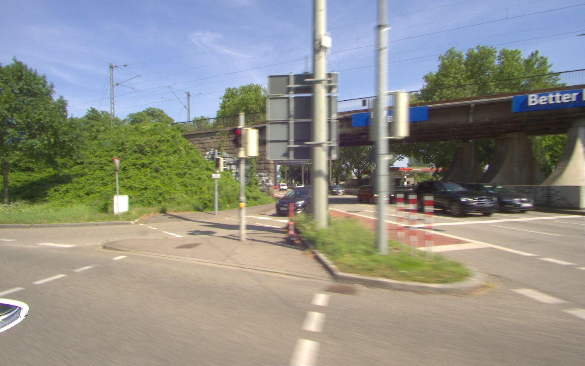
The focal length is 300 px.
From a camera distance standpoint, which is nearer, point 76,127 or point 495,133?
point 76,127

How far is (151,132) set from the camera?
2791 cm

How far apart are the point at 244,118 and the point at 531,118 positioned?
18508 millimetres

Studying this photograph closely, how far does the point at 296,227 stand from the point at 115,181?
53.1 feet

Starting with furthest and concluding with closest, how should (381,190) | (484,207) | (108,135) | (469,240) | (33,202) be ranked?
(108,135), (33,202), (484,207), (469,240), (381,190)

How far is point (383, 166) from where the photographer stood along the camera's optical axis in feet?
18.8

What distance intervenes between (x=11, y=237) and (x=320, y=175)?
386 inches

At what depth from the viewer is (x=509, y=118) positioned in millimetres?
18661

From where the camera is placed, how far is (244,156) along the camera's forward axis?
8446 millimetres

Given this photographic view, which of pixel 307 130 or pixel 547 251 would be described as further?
pixel 307 130

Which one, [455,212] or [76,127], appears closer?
[455,212]

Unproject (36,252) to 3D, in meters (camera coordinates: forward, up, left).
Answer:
(6.92, -1.43, 5.93)

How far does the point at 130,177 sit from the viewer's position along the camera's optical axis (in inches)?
857

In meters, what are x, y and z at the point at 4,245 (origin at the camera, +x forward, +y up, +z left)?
(8.05, -1.46, 7.78)

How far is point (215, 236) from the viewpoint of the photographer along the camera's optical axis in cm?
919

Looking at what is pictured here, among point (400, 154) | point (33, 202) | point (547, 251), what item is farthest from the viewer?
point (400, 154)

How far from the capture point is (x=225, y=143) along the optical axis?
1044 inches

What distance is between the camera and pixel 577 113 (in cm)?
1727

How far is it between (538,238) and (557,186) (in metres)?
11.2

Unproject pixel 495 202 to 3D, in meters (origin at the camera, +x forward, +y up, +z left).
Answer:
(13.08, -0.58, -8.87)

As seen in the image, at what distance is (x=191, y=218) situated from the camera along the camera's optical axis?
15330 mm

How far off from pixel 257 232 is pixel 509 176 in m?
19.8

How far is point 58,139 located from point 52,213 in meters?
6.74
